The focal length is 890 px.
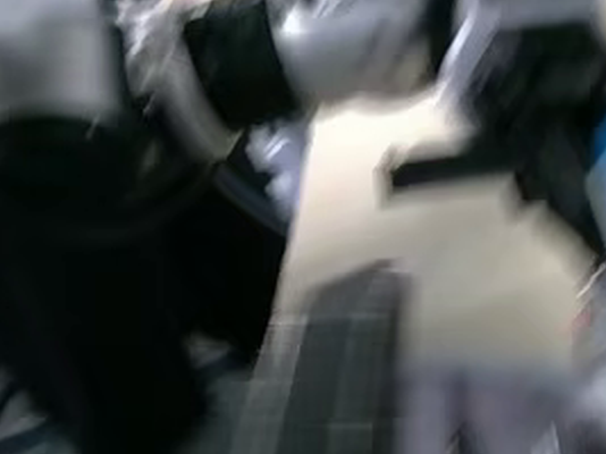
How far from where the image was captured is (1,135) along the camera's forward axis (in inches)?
14.02

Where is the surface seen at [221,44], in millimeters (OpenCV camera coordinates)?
(-31, -73, 367)

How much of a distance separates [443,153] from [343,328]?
0.704ft

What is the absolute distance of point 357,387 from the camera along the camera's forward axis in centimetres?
6.9

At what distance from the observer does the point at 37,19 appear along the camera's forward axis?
377 millimetres

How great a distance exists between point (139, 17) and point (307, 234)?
5.94 inches

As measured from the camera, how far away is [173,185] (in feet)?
1.304

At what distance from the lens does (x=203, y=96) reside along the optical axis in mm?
375

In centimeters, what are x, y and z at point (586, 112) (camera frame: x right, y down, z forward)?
(9.0, -3.6, 27.2)

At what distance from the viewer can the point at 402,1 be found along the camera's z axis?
1.133 ft

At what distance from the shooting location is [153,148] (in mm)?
382

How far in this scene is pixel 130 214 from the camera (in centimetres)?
39.6

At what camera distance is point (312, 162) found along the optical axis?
61.6cm

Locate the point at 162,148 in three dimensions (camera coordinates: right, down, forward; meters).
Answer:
(-0.057, -0.033, 0.386)
